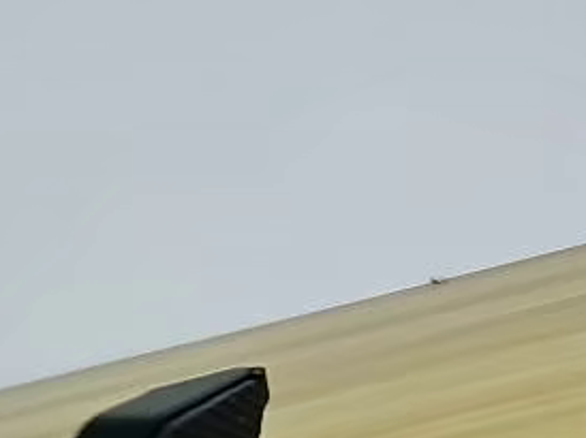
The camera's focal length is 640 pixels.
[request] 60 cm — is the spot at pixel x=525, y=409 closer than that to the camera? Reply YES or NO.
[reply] YES
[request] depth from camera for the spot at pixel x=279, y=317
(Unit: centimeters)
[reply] Approximately 74.2 cm
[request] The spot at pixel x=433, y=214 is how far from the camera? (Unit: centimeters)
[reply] Approximately 68.4 cm
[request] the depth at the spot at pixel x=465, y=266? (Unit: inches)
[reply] Approximately 27.0 in
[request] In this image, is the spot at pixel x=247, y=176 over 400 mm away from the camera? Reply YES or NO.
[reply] YES
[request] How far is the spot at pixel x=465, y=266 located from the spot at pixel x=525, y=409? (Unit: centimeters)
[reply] Approximately 34.6 cm
